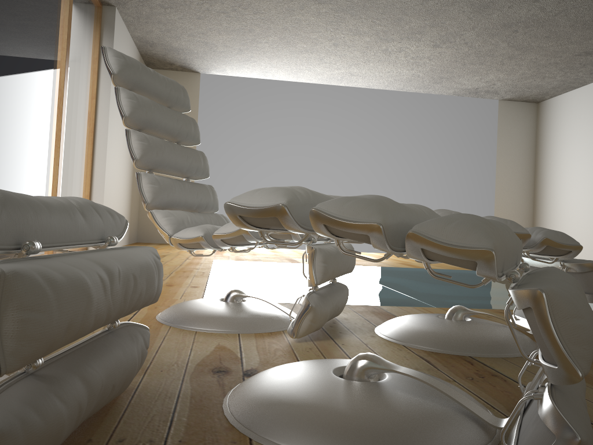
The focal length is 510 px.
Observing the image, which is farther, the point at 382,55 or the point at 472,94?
the point at 472,94

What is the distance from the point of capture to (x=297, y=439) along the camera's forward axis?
83cm

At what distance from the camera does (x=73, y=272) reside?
0.69 metres

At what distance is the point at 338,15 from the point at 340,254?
3.92 meters

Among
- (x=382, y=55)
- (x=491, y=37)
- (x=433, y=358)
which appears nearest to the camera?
(x=433, y=358)

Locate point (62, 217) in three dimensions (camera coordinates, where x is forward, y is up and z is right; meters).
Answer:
(0.84, -0.02, -0.38)

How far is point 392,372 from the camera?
1.00m

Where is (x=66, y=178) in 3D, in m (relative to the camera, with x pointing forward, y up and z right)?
(4.36, 0.24, -1.95)

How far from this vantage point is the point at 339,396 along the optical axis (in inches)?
36.8

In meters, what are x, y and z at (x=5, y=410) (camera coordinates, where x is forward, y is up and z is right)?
(0.61, -0.24, -0.35)

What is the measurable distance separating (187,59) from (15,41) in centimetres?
370

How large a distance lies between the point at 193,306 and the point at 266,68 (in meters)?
5.59

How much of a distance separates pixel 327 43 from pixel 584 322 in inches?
220

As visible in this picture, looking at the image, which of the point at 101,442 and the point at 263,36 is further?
the point at 263,36

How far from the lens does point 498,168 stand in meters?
7.93

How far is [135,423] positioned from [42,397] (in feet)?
0.88

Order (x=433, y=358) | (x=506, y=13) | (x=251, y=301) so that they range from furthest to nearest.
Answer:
(x=506, y=13) > (x=251, y=301) > (x=433, y=358)

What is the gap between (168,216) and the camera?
1.76 metres

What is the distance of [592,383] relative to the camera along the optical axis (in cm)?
130

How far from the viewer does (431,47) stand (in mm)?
5847

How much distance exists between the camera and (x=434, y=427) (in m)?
0.86

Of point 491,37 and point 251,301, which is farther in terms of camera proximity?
point 491,37

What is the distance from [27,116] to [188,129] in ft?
6.13
